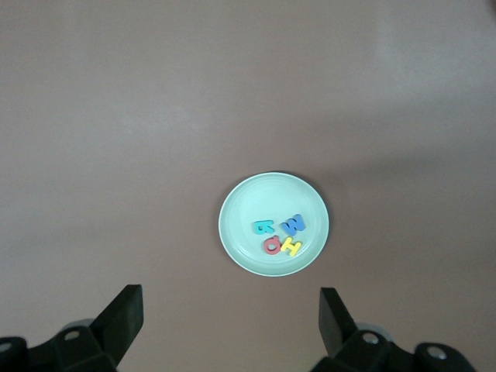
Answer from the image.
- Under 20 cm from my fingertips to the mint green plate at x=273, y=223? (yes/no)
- no
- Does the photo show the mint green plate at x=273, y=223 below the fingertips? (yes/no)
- no
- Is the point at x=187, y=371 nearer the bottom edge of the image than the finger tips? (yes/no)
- yes
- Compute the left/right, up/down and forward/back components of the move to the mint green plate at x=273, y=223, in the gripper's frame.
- right 5.3 cm, then down 3.8 cm, then forward 40.3 cm
